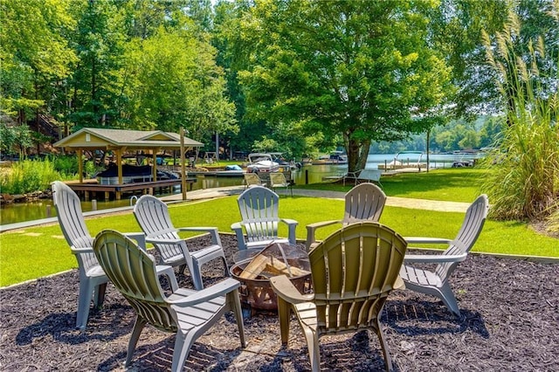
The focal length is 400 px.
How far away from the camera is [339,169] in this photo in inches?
1288

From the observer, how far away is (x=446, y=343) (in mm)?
2998

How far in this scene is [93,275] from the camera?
3.49 m

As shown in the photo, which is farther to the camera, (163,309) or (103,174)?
(103,174)

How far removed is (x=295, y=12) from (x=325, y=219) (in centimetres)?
1046

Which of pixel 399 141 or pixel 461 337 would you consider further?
pixel 399 141

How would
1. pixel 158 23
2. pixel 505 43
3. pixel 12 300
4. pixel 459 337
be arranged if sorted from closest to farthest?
pixel 459 337
pixel 12 300
pixel 505 43
pixel 158 23

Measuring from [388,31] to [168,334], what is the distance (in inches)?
572

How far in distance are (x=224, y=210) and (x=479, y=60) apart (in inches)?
695

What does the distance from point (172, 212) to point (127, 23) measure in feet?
99.5

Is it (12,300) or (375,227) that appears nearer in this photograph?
(375,227)

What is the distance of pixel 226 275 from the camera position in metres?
4.72

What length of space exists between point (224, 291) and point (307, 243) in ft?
7.13

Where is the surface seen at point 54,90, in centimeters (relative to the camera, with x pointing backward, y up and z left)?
(-2594, 623, 1466)

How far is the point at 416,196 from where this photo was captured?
37.4ft

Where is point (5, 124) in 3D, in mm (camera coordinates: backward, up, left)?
(-19984, 3092, 13747)

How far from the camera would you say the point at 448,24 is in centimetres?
2075

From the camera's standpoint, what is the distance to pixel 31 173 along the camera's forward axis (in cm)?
1669

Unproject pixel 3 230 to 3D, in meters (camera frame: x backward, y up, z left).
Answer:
(-7.86, -0.89, 5.46)

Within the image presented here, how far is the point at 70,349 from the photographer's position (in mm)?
3012

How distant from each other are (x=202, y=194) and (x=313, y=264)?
1291 centimetres

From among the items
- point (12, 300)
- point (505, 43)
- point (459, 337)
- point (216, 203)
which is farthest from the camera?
point (216, 203)

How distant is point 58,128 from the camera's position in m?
29.8
